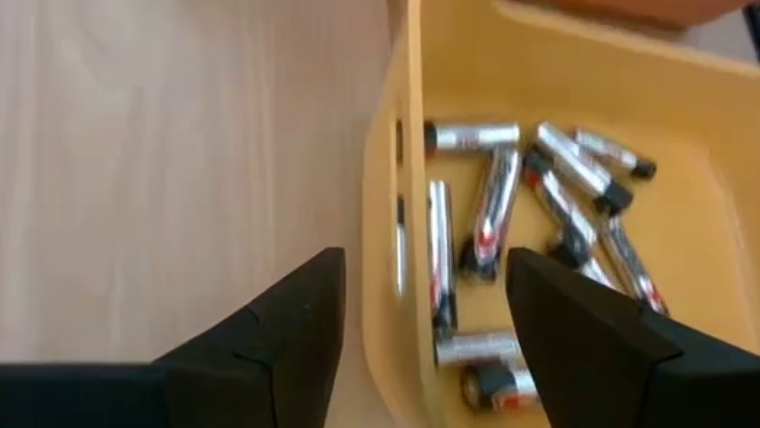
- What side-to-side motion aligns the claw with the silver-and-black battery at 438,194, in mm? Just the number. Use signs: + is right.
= 9
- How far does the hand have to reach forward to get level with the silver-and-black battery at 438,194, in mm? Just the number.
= 65
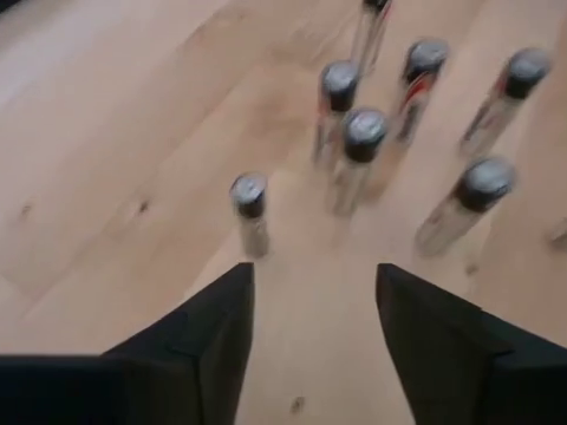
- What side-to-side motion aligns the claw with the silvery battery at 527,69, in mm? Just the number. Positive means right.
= 79
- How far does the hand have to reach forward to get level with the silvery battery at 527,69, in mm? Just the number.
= 54
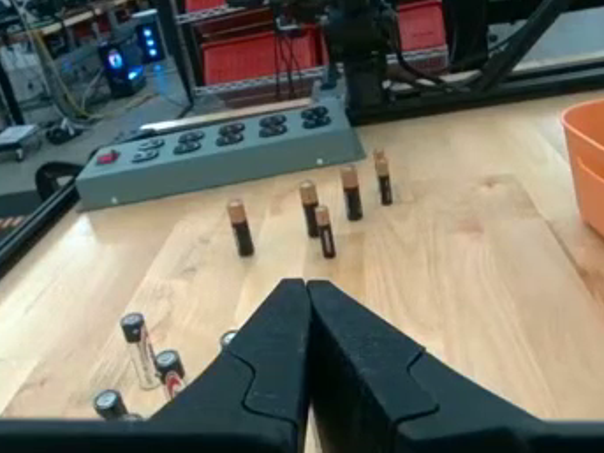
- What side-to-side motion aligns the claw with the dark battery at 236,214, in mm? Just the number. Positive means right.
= -34
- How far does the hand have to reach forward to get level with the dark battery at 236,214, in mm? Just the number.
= 358
